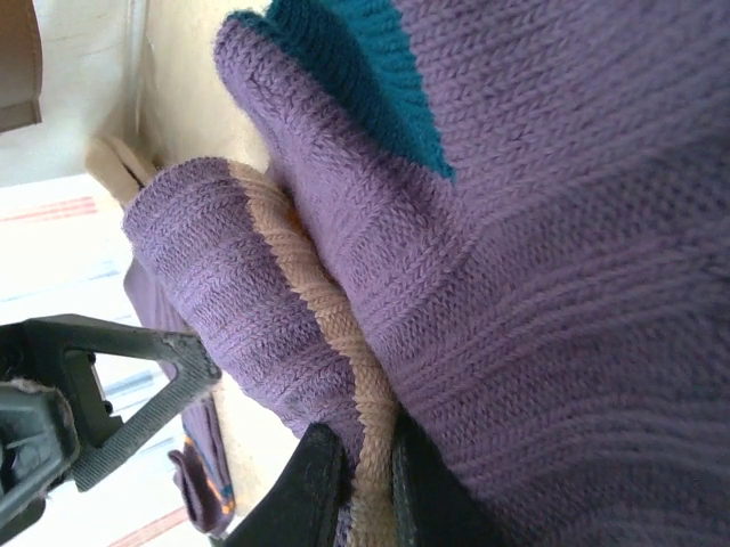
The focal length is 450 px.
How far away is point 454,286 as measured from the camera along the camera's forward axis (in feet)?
0.217

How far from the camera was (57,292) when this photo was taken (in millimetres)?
683

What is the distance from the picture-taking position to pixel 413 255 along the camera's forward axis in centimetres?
6.8

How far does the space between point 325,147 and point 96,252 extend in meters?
0.767

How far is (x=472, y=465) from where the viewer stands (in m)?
0.065

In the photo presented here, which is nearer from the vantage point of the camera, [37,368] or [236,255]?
[236,255]

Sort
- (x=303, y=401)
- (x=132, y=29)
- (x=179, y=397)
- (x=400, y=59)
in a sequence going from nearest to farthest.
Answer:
(x=400, y=59) → (x=303, y=401) → (x=179, y=397) → (x=132, y=29)

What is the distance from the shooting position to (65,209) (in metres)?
0.704

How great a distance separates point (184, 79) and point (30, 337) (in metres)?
0.107

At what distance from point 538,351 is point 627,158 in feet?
0.088

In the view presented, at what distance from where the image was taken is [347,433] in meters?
0.075

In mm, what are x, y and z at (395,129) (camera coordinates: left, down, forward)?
(-5, -22, 69)

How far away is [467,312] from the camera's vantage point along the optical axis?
2.57 inches

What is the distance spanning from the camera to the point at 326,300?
84mm

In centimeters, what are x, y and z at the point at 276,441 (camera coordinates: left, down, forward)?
(3.8, 7.6, 20.0)

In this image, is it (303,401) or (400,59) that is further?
(303,401)

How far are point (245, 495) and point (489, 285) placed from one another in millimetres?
297

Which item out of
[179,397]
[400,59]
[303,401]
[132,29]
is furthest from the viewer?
[132,29]

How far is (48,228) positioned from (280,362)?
77.4cm

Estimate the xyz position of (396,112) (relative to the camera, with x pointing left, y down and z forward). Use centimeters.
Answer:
(-0.5, -2.4, 6.7)

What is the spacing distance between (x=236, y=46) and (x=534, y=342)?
2.62 inches

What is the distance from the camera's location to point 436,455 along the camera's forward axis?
0.069 metres
